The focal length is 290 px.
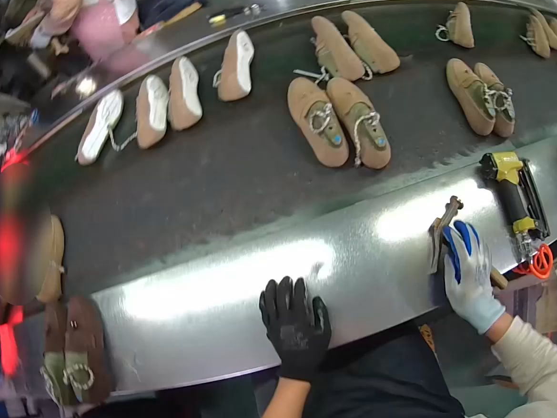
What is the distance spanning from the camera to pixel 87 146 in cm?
68.6

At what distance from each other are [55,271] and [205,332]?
46.3 cm

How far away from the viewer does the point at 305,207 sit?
57.6cm

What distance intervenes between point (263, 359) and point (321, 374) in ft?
0.412

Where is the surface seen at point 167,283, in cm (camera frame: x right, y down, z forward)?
(-21.5, 14.2, 52.7)

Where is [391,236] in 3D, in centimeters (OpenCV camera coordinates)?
(20.2, 4.5, 49.5)

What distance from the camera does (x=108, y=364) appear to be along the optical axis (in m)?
0.489

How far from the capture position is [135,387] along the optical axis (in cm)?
46.3

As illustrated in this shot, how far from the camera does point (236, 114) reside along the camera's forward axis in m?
0.688

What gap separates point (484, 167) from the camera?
503 millimetres

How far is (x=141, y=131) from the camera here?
2.175 ft

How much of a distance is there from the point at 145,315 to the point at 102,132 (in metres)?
0.543

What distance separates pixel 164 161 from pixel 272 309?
0.452m

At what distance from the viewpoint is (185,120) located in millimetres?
673

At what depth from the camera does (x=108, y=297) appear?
1.753ft

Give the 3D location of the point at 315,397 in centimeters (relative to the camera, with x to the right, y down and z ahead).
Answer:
(7.4, 34.7, 46.1)

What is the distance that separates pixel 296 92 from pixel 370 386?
0.623 m
